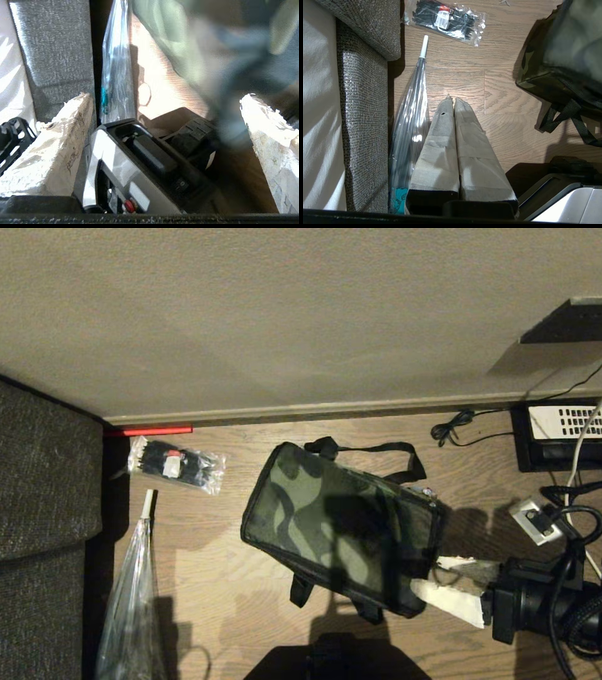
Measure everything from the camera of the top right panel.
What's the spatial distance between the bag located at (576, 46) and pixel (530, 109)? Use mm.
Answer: about 219 mm
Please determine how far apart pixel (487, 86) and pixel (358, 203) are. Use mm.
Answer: about 450 mm
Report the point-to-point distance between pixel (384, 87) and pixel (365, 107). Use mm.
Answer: about 134 mm
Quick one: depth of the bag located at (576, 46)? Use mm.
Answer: about 433 mm
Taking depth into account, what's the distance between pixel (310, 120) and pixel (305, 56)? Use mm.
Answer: about 63 mm
